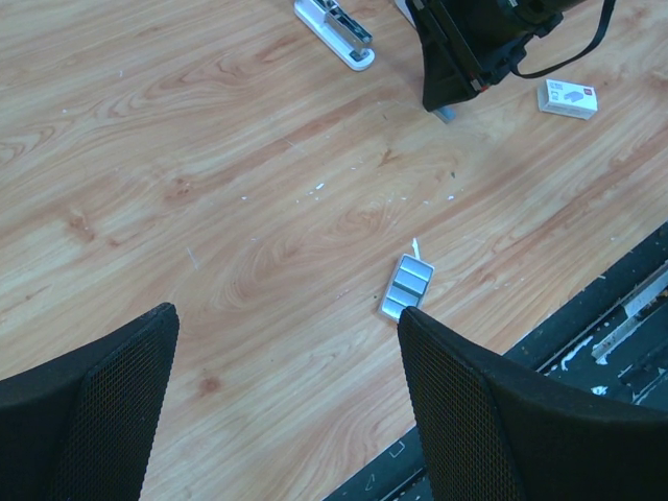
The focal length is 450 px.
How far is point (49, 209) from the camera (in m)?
0.377
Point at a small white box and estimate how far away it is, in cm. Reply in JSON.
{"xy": [568, 98], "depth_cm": 46.2}
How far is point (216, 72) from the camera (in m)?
0.442
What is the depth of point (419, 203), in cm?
42.1
